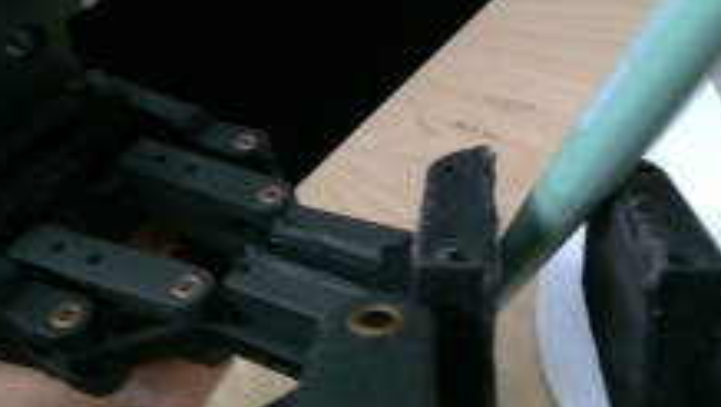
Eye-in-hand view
which nearer point (507,359) or point (610,276): Point (610,276).
which nearer point (104,365) or point (117,206): Point (104,365).
point (47,276) depth: 15.7cm.
d(point (104,365), point (279,299)): 3.7cm.
farther from viewpoint point (279,299) vs point (458,319): Point (279,299).
direct distance point (117,206)–point (507,359): 15.7cm.
